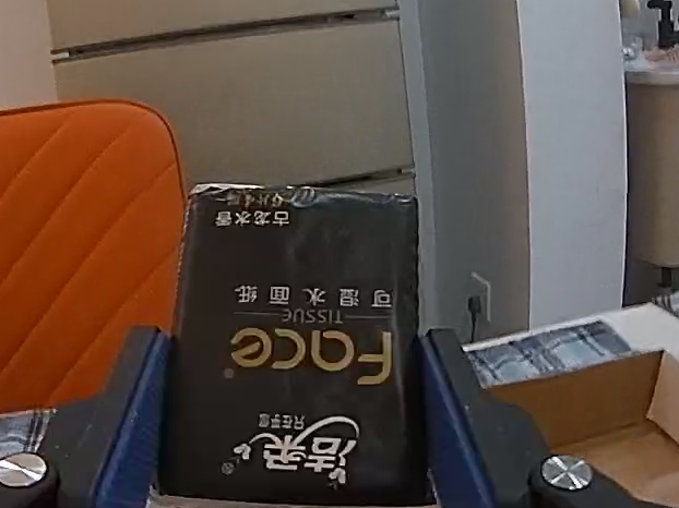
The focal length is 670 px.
Is the black tissue pack narrow enough to fit between fingers with a 3 inches opening?
yes
If the cardboard box at pixel (643, 420) stays put, does the black tissue pack need a nudge closer to the camera or farther from the camera to meet it?
farther
Camera stays still; the cardboard box at pixel (643, 420) moves. Right or left to be horizontally centred?
left
